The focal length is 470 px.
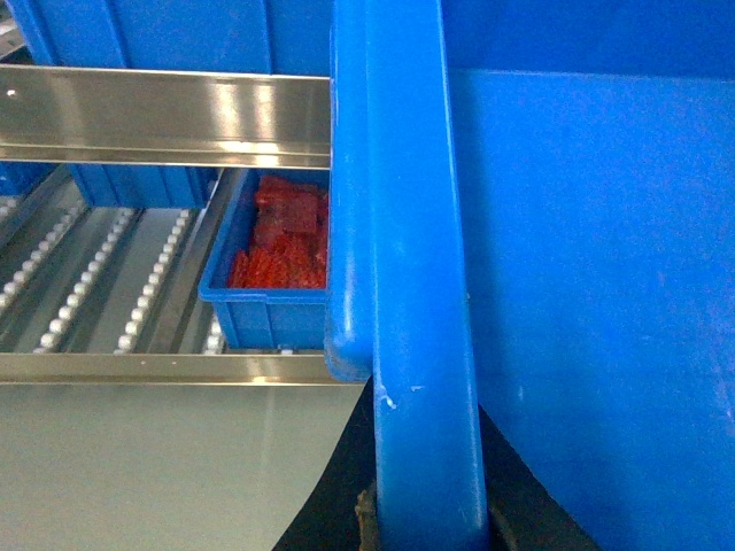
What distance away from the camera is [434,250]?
7.4 cm

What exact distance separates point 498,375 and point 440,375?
0.169 metres

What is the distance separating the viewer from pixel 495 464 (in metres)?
0.071

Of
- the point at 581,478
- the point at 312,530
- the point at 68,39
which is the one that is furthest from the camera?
the point at 68,39

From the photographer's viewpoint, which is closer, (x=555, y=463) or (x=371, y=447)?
(x=371, y=447)

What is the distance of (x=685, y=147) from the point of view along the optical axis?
0.282 m

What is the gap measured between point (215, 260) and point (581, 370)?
0.725 meters

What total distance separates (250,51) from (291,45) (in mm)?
38

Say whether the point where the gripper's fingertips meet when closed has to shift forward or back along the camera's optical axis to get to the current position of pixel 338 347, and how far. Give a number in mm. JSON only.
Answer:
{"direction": "back", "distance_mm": 27}

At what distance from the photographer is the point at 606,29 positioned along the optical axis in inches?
10.71

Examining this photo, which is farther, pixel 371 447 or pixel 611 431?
pixel 611 431

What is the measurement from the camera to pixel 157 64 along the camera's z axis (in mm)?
441

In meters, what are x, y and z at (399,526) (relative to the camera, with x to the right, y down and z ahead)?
(0.003, 0.032, 0.061)

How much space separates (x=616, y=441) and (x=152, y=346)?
0.846 m

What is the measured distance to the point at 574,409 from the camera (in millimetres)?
224

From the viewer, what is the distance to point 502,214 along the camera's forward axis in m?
0.258

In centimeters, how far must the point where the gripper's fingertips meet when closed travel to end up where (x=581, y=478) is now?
15.3

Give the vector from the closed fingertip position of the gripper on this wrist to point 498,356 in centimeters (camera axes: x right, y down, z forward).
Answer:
(5.1, 1.3, 13.0)

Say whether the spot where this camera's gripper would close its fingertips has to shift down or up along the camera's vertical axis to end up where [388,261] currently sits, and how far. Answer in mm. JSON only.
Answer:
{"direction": "up", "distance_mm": 26}

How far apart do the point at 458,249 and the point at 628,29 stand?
281 mm

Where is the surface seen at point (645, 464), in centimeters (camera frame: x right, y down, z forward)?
(12.8, 8.6, 22.1)

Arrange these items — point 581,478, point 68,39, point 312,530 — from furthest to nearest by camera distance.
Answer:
point 68,39 → point 581,478 → point 312,530

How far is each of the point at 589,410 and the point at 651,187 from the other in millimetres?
140

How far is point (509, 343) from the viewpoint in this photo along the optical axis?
0.233m

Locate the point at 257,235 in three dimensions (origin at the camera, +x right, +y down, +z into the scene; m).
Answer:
(-0.240, -0.098, 0.925)

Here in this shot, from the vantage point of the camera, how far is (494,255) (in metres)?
0.250

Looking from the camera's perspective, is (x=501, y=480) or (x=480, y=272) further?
(x=480, y=272)
